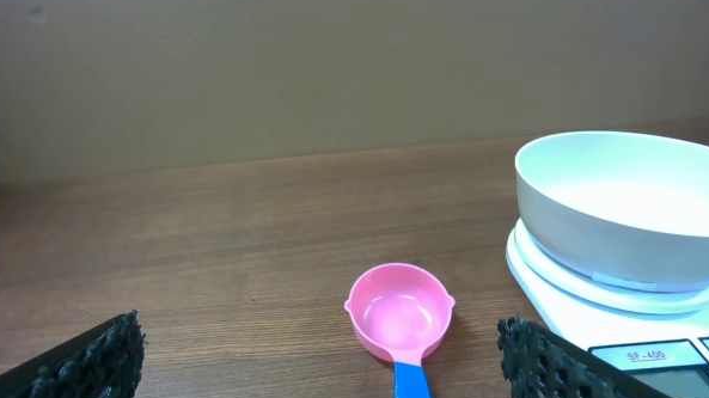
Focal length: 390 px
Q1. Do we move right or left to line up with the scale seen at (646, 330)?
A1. Looks like right.

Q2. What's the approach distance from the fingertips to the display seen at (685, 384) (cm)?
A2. 8.9 centimeters forward.

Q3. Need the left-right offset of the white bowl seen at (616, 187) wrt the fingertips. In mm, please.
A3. 266 millimeters right, approximately.

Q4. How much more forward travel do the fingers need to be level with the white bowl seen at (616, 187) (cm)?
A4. Looks like 25.9 centimeters.

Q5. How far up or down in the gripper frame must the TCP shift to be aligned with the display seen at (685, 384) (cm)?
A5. For the arm to point straight at the display seen at (685, 384), its up/down shift in the end effector's frame is 12.8 centimeters down.

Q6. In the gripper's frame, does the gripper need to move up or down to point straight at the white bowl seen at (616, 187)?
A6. Go down.

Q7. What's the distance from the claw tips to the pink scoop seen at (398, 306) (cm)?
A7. My estimate: 23.1 centimeters.

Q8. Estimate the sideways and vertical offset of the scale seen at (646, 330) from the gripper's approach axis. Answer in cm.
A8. The sideways and vertical offset from the gripper's axis to the scale seen at (646, 330) is 21.4 centimeters right and 12.1 centimeters down.

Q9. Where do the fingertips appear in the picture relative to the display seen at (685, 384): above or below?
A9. In the picture, the fingertips are above the display seen at (685, 384).

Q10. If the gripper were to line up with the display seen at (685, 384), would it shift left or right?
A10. Going by the photo, right.

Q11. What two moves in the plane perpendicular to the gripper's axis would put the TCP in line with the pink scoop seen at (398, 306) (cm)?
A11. The gripper should go 5.4 centimeters right and 14.3 centimeters down.

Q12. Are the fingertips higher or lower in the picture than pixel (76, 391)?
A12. The fingertips are higher in the picture.

